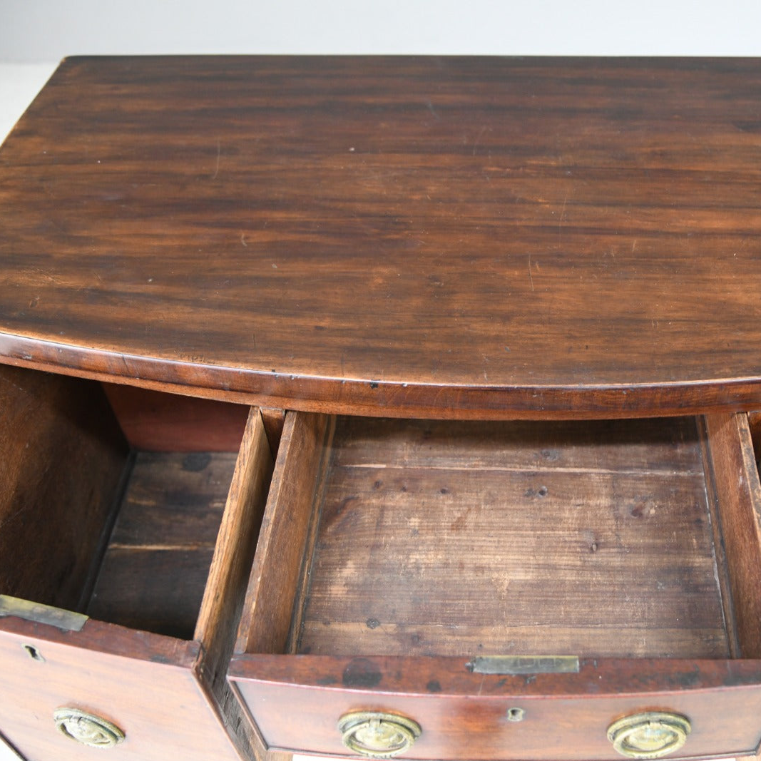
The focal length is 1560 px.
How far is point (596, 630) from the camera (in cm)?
133.6
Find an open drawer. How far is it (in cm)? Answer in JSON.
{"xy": [516, 593], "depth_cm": 136.2}
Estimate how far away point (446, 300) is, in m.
1.25
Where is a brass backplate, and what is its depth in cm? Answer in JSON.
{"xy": [36, 612], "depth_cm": 115.8}
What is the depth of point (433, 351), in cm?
120.9
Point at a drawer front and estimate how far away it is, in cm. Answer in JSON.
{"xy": [494, 697], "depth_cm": 114.7}
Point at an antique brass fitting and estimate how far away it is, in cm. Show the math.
Pixel: (377, 733)
Edge pixels: (339, 730), (420, 734)
Size in pixels = √((420 - 339)² + (734 - 730)²) = 81 px
Actual size ≈ 6.3 cm
Depth = focal length × actual size / size in pixels = 1560 × 6.3 / 81 = 121.3 cm
